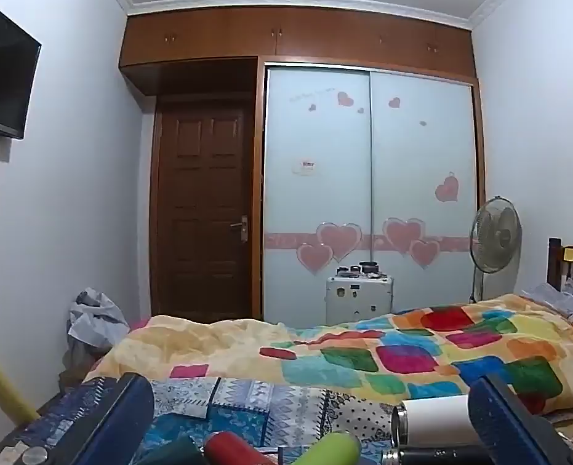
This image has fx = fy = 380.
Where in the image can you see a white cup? [430, 418]
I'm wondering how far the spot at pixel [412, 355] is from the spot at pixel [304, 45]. Approx. 2.13m
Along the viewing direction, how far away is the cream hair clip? Cream hair clip not visible
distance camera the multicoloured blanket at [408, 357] Approx. 0.96m
